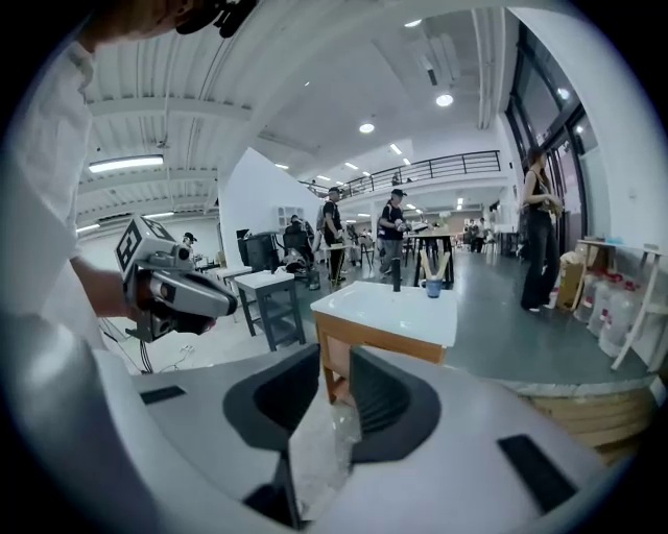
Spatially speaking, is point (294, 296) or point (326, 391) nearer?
point (326, 391)

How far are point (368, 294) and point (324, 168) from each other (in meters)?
9.24

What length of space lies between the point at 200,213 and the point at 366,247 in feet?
17.87

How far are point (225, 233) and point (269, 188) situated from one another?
199.2 cm

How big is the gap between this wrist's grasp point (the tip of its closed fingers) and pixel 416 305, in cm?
64.2

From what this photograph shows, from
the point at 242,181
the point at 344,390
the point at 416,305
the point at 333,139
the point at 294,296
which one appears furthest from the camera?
the point at 333,139

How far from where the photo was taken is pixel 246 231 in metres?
2.91

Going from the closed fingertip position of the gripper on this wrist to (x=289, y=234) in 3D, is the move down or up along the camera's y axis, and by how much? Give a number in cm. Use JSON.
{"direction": "up", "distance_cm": 72.6}

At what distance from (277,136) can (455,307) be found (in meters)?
8.64

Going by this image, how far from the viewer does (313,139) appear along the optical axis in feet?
20.26

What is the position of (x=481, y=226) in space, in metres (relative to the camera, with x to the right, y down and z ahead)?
(5.460, -1.582, 4.586)

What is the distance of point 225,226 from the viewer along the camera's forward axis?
8.483ft

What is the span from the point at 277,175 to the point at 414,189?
509.9cm

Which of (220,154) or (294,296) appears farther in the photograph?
(220,154)

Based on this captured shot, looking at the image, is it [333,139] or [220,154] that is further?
[333,139]

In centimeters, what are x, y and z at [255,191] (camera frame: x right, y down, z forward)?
(-207.1, -196.5, 349.5)

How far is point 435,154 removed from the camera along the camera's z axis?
4.75m

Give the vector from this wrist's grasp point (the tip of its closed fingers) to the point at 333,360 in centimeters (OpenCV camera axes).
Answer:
(-1.1, 43.4, 65.8)

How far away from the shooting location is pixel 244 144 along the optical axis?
1748 mm

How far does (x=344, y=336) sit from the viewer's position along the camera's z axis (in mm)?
658

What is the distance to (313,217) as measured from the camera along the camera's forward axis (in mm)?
5177

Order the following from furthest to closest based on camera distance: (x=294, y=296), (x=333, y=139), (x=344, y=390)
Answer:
(x=333, y=139), (x=294, y=296), (x=344, y=390)

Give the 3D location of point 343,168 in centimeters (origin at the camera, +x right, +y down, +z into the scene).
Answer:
(40.6, -577.8, 814.7)

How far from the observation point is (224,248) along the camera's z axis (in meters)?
2.60

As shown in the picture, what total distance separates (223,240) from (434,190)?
6841 mm

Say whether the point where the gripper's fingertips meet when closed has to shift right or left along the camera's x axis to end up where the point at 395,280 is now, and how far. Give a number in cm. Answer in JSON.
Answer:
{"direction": "right", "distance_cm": 31.2}

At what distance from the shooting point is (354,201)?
7.08 meters
